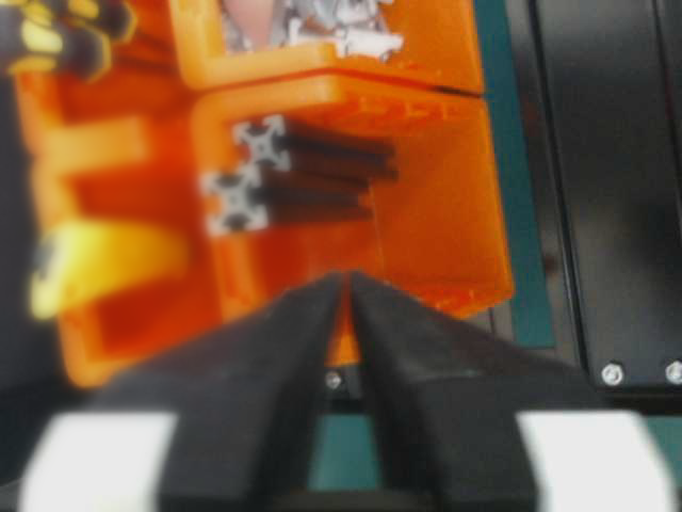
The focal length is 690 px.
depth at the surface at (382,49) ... 34.4 centimeters
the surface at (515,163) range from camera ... 35.8 centimeters
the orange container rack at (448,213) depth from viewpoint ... 37.8 centimeters
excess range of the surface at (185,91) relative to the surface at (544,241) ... 6.8 centimeters
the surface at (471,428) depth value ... 7.8 centimeters
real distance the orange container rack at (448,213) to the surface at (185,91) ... 17.6 centimeters
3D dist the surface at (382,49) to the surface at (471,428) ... 29.5 centimeters
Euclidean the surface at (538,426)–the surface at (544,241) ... 28.7 centimeters
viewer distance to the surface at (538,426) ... 7.8 centimeters
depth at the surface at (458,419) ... 7.9 centimeters
